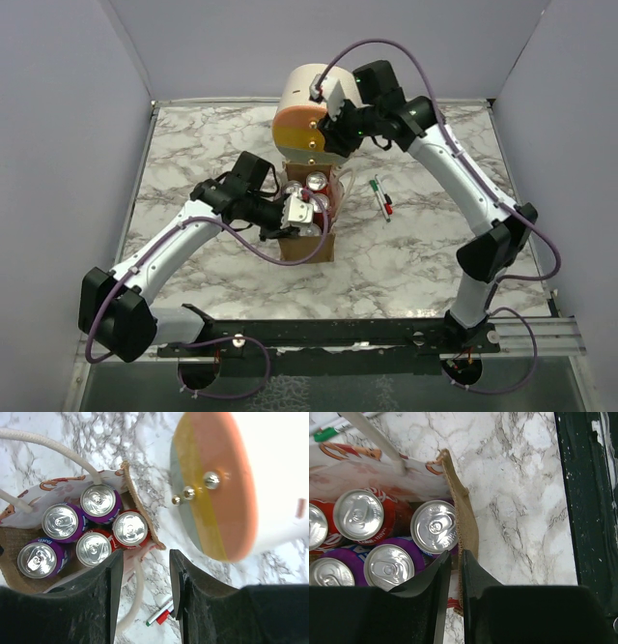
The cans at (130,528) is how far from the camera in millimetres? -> about 297 mm
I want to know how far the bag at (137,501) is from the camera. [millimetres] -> about 279 mm
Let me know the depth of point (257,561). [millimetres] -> about 454 mm
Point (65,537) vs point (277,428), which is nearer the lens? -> point (277,428)
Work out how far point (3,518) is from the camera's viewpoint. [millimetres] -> about 256 mm
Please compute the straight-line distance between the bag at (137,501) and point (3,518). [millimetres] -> about 184 mm
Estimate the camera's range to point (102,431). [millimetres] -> about 411 mm
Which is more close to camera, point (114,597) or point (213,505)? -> point (114,597)
